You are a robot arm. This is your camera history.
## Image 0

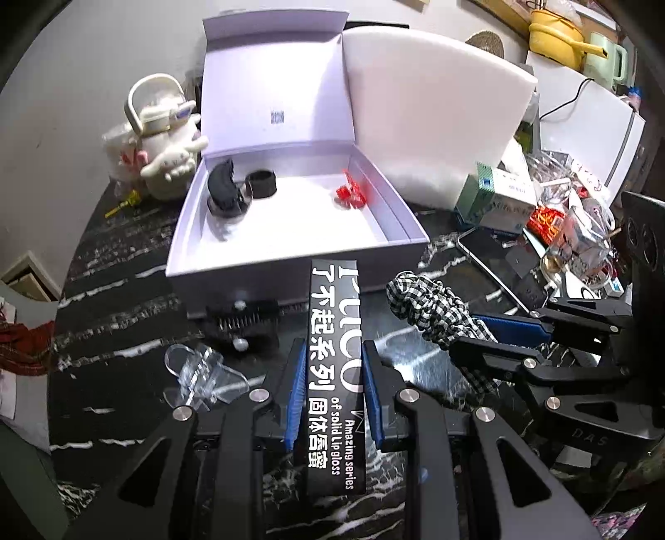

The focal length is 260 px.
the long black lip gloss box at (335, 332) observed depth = 12 cm
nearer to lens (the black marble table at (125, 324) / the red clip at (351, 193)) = the black marble table
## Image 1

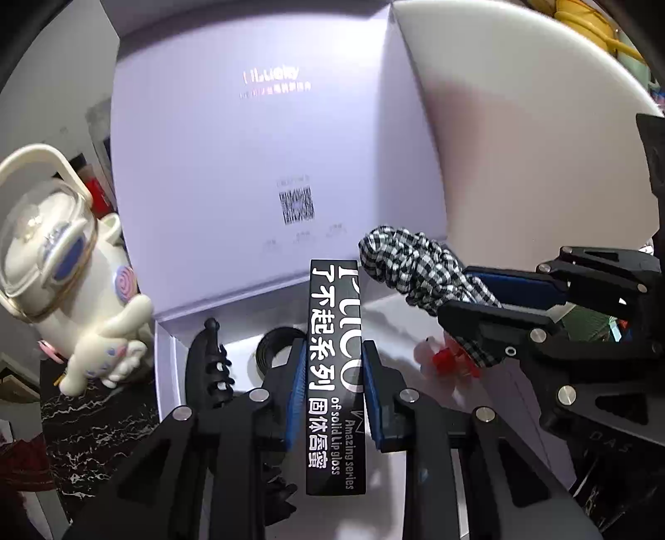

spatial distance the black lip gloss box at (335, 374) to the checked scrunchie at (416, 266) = 6 cm
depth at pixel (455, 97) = 10 cm
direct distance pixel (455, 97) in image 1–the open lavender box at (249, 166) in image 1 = 12 cm
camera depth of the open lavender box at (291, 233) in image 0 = 28 cm
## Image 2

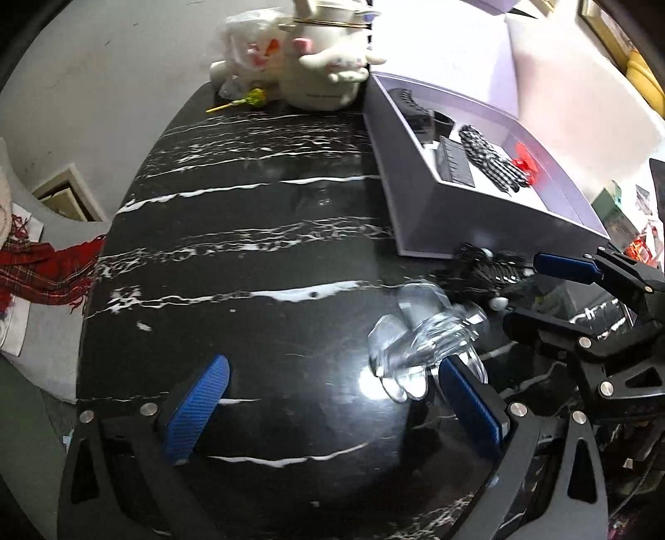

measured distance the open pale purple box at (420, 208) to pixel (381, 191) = 7 cm
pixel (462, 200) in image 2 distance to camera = 12 cm
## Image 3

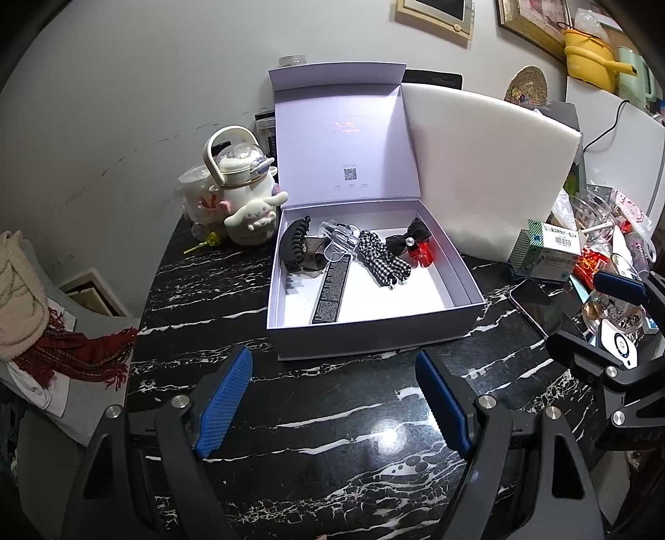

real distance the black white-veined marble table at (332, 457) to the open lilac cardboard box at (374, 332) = 13 cm
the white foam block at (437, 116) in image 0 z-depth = 25 cm
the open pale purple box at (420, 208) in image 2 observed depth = 13 cm
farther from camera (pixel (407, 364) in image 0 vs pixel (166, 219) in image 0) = pixel (166, 219) in image 0
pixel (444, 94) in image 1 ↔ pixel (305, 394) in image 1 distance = 18 cm
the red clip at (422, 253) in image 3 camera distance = 34 cm
